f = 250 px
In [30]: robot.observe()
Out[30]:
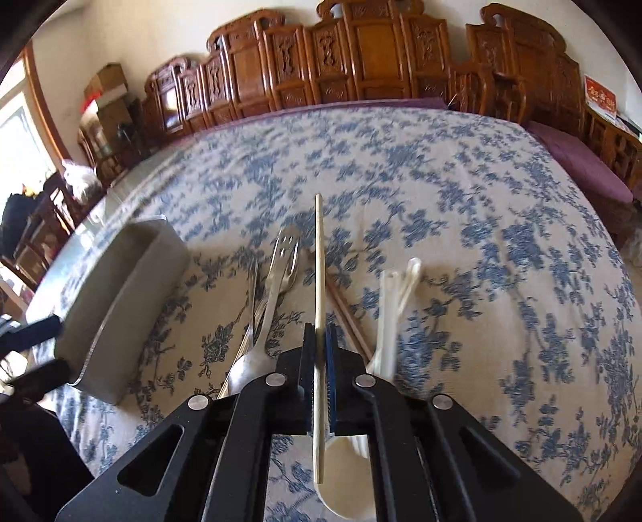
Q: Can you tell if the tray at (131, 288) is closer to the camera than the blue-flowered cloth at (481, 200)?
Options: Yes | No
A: Yes
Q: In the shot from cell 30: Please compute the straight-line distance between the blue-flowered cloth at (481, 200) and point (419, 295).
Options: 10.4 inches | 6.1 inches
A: 6.1 inches
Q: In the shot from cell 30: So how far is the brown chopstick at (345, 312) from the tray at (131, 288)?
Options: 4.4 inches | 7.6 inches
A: 7.6 inches
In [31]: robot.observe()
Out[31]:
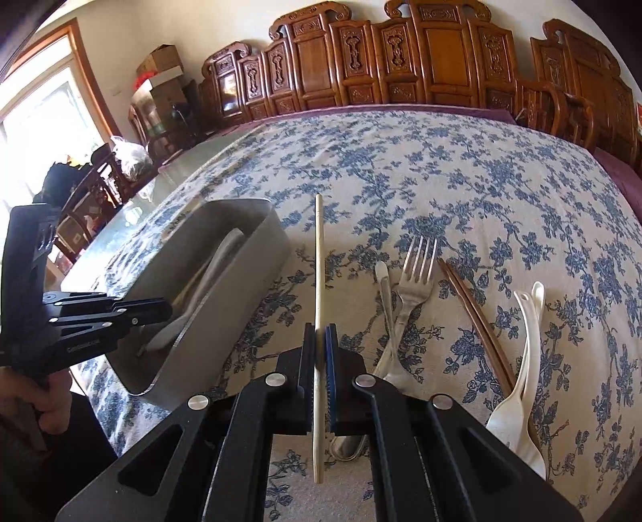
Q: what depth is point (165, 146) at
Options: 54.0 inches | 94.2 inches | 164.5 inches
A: 54.0 inches
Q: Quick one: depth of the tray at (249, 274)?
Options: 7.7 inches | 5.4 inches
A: 7.7 inches
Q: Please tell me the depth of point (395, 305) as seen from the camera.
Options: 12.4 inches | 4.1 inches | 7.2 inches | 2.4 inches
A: 7.2 inches
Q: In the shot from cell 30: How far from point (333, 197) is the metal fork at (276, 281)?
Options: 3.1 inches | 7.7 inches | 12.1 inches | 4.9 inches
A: 4.9 inches
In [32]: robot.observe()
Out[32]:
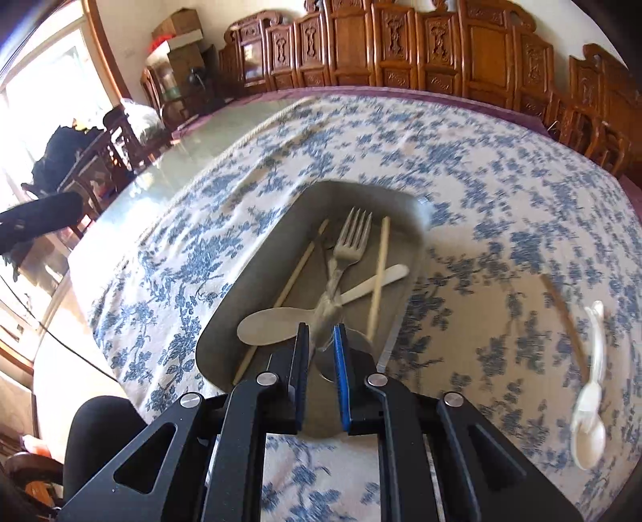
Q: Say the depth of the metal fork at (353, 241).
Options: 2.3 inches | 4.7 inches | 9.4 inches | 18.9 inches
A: 9.4 inches
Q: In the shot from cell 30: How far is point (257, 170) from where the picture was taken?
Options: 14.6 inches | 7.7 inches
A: 14.6 inches
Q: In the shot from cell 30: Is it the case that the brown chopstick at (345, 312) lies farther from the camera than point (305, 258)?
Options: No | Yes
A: No
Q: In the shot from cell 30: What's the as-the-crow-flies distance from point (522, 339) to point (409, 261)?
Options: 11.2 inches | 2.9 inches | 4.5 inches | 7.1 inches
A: 4.5 inches
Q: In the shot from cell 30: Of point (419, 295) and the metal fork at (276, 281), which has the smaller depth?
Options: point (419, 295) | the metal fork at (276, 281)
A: point (419, 295)
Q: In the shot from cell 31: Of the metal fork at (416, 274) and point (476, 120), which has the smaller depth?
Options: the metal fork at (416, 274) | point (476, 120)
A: the metal fork at (416, 274)
